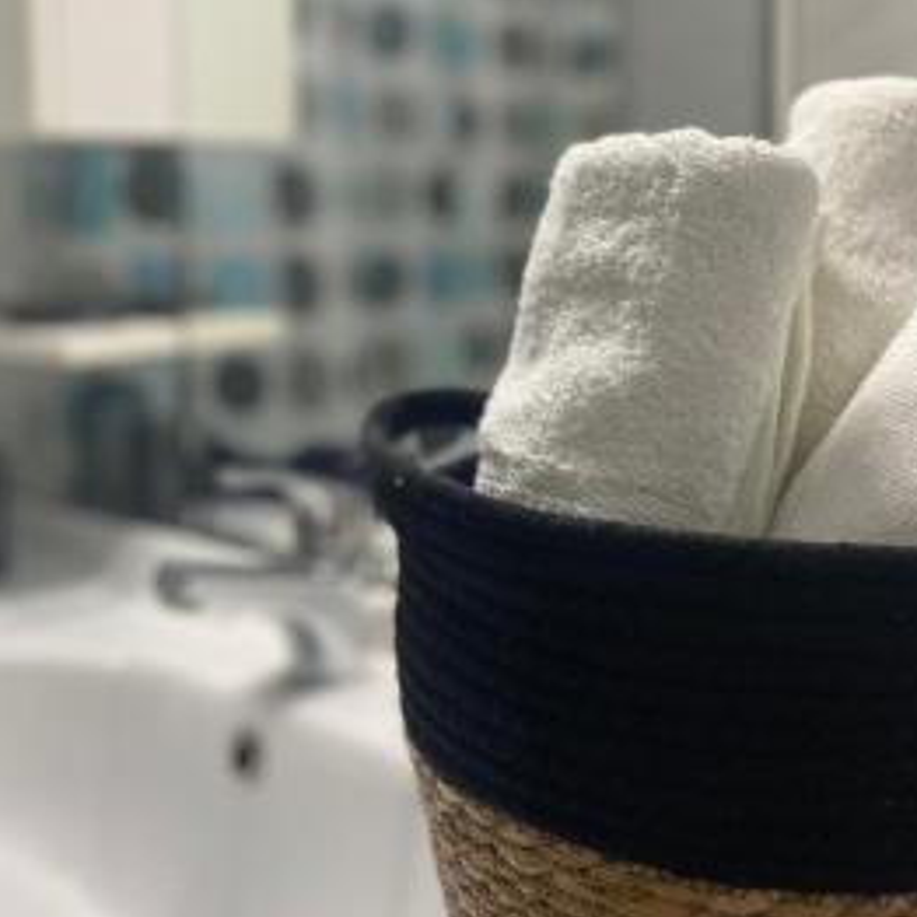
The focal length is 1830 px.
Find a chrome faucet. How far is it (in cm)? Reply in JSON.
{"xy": [299, 572], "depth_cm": 107.1}
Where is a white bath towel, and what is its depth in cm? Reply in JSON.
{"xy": [656, 334], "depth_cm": 61.0}
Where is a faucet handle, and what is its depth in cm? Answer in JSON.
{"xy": [309, 509], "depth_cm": 112.6}
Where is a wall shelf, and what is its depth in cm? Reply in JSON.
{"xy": [99, 337], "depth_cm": 129.5}
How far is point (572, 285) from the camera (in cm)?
62.8
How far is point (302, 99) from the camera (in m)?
1.287
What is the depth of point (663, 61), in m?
0.993
